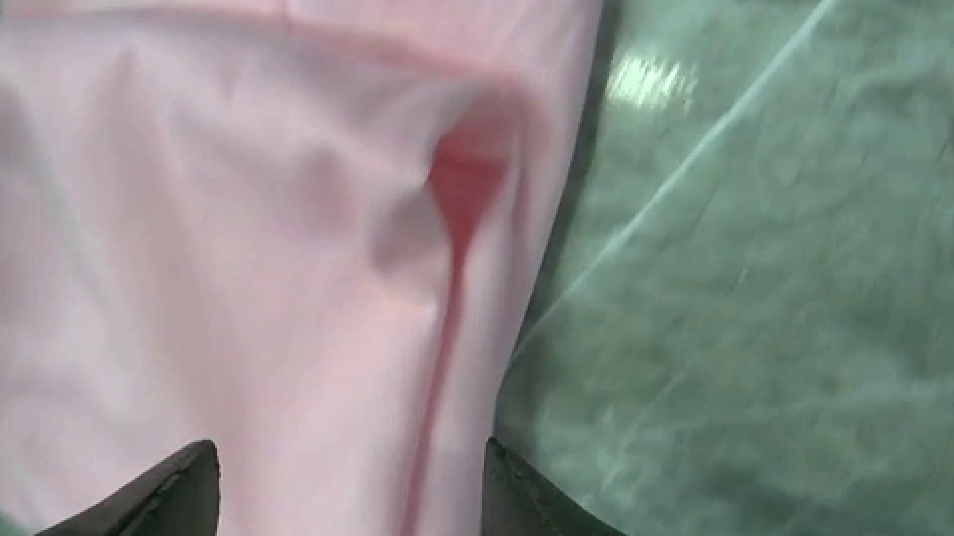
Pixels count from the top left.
Determine if the end effector, advanced 14cm along its pointing direction, would still be short of the pink cloth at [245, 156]. Return a boolean. false
Is the pink cloth right of the gripper or left of it? left
